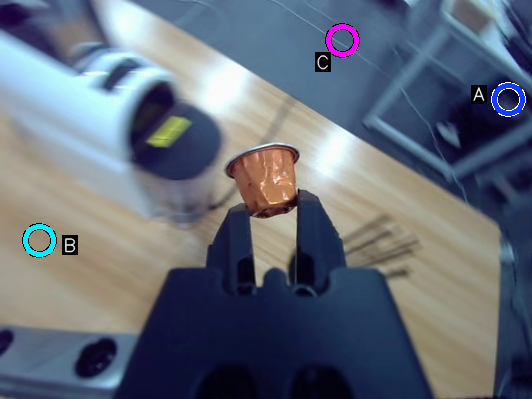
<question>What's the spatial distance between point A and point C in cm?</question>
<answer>distance from point A to point C is roughly 130.8 cm</answer>
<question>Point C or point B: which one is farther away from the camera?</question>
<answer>Out of point C and point B, the one further from the camera is point C.</answer>
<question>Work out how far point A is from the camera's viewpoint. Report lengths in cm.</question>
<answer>The picture puts point A at a depth of 149.5 cm.</answer>
